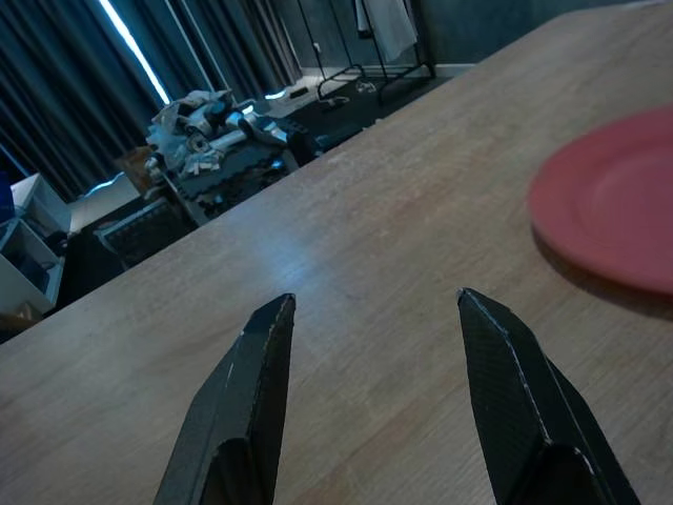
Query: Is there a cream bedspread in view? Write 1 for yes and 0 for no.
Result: 0
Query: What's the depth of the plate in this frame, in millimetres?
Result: Close to 274 mm.
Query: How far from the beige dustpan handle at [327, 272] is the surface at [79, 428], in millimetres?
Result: This photo doesn't show any beige dustpan handle.
